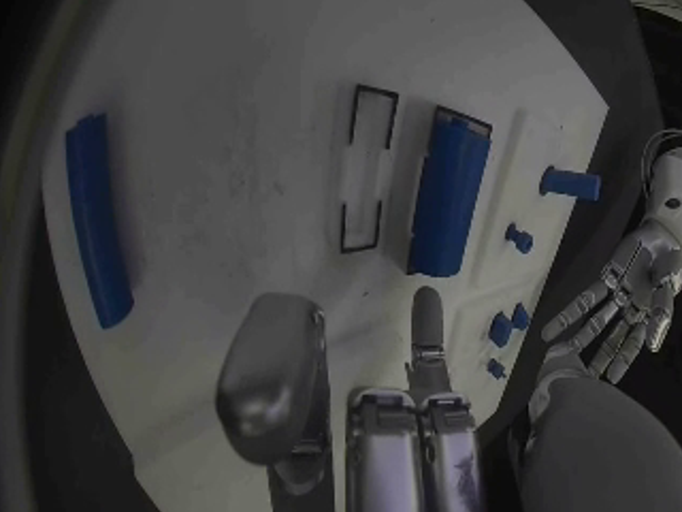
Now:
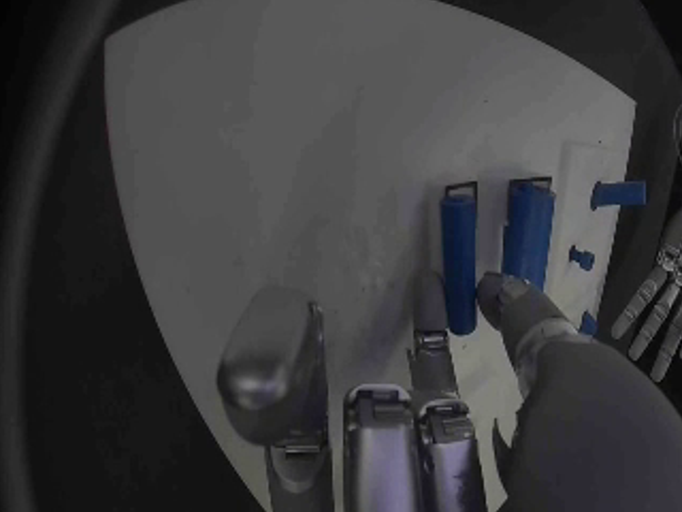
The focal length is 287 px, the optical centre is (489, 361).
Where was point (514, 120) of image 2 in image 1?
[465, 57]
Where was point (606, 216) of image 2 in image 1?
[555, 206]
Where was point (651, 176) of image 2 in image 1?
[611, 187]
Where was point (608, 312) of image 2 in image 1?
[543, 313]
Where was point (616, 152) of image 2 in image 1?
[578, 147]
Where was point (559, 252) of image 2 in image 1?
[495, 225]
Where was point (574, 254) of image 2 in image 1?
[512, 233]
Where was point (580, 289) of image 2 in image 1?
[517, 277]
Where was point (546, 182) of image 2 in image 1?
[485, 129]
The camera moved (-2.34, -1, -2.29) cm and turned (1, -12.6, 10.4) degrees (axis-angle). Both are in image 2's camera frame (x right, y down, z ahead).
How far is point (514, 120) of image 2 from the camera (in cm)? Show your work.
Match in image 1: (465, 57)
Lens distortion: too large to triangulate
Estimated depth: about 14.4 cm
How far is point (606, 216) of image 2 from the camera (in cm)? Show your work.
Match in image 1: (555, 206)
Lens distortion: too large to triangulate
Estimated depth: about 28.6 cm
